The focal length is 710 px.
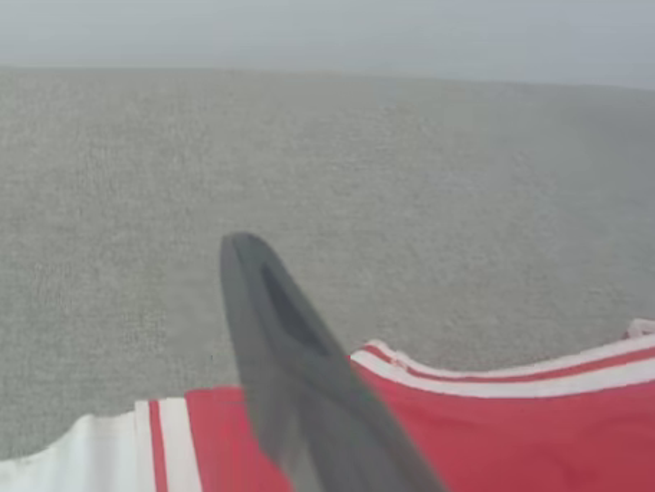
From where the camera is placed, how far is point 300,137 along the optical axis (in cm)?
40.8

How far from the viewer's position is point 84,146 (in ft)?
1.16

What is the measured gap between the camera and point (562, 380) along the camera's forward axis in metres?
0.27

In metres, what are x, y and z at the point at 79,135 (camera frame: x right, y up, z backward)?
(-0.131, 0.059, -0.361)

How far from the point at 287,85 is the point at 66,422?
11.45 inches

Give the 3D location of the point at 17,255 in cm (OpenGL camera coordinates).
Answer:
(-12.9, -0.5, -27.9)

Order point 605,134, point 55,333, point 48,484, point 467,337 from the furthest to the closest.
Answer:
point 605,134 → point 467,337 → point 55,333 → point 48,484

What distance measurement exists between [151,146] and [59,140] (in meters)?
0.05

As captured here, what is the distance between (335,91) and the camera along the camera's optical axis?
0.47 metres

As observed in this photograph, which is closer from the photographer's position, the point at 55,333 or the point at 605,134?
the point at 55,333

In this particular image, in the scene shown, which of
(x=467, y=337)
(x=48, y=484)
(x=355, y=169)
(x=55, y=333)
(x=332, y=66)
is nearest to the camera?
(x=48, y=484)

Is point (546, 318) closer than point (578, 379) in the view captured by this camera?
No

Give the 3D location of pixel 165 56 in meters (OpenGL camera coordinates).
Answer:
(-0.144, 0.174, -0.628)

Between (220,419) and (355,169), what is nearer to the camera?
(220,419)

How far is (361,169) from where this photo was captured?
15.35 inches

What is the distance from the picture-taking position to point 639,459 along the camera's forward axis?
0.25m

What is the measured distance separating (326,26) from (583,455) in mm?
494

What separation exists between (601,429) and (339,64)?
0.50 metres

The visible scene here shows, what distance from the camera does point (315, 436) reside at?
7.9 centimetres

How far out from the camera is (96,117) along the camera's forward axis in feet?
1.25

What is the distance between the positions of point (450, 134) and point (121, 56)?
32.2 cm

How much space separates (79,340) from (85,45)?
0.42 meters

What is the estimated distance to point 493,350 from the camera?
0.31 m
